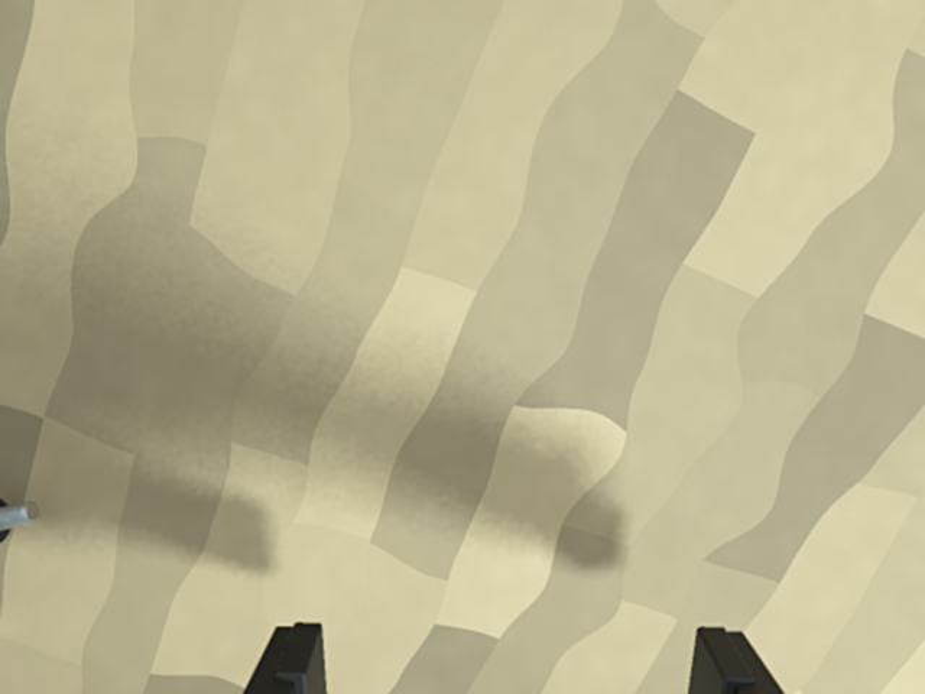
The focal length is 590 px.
Query: how far till the fingertips are even with the spot at <175, 645>
Report lengths in centimeters. Tell me briefly.
Result: Still 3cm.
Query: Which way should the end effector shift to line up with the spot at <635, 271>, left or right? Tell me briefly.
Result: Confirmed: right.
Query: Work out how the tool tip must move in its own frame to touch the spot at <333, 266>. Report lengths in centimeters. Tell me briefly.
Result: It needs 4cm to the left, 8cm up and 3cm forward.
Query: Moving forward 5cm along where it's aimed, does the hand stay short of the spot at <635, 271>?
Result: No.
Query: The spot at <175, 645> - right of the hand or not?
Result: No.
